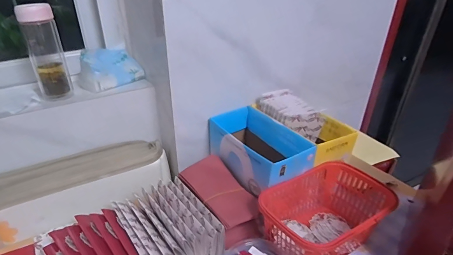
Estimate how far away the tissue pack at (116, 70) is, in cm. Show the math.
Edge pixels: (79, 73), (144, 73)
True span ~ 15.2 cm
Apparent span = 144 - 79 = 65 px
Focal length ~ 300 px
Depth = focal length * true span / apparent span = 300 * 15.2 / 65 = 70.2 cm
